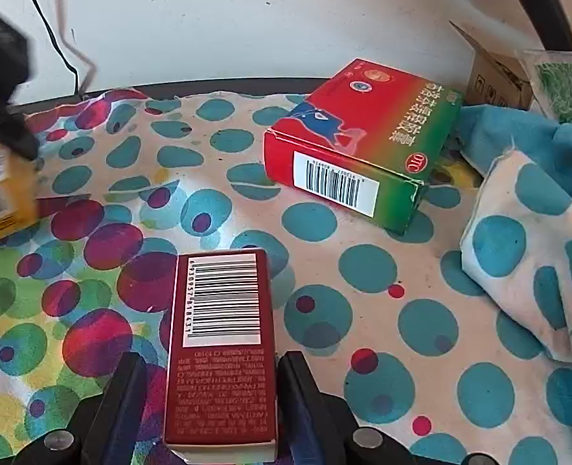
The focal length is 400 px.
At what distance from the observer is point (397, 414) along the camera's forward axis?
0.10m

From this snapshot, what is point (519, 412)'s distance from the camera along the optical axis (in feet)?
0.34

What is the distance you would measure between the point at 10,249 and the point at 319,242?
5.13 inches

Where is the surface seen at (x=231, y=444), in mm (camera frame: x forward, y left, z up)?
(87, 12, -51)

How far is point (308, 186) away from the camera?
0.533ft

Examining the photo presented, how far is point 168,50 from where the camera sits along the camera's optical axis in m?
0.24

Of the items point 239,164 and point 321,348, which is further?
point 239,164

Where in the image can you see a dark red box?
(221, 353)

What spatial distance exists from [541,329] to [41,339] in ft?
0.59

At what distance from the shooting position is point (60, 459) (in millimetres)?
60

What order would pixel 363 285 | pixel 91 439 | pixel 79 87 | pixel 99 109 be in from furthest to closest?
pixel 79 87
pixel 99 109
pixel 363 285
pixel 91 439

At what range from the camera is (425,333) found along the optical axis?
0.12 m

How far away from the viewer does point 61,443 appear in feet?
0.21

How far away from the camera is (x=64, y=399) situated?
0.10 metres

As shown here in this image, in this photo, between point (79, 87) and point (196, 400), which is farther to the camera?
point (79, 87)

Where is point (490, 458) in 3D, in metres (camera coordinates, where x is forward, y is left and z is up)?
(0.071, -0.049, -0.048)

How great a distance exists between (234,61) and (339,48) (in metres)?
0.07

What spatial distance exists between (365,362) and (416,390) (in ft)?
0.06
